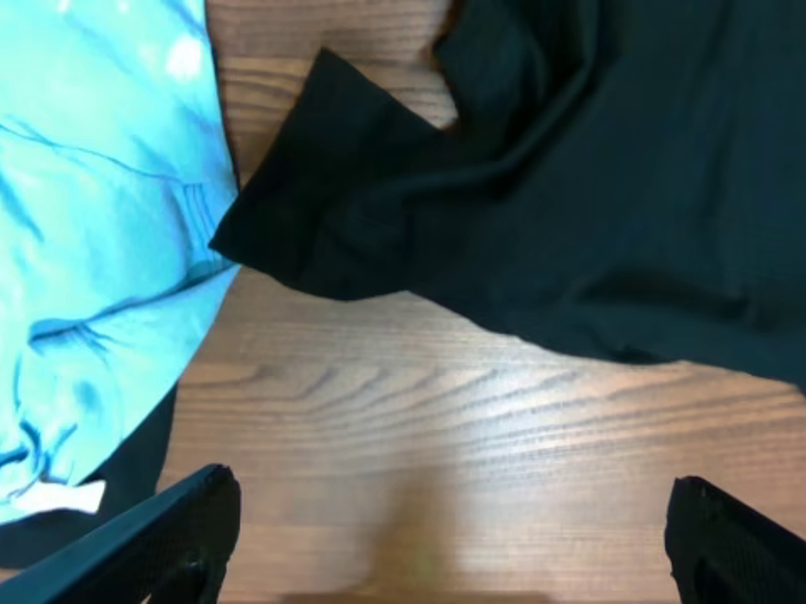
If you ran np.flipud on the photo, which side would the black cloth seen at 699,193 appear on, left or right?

right

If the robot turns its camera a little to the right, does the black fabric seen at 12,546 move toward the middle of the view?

no

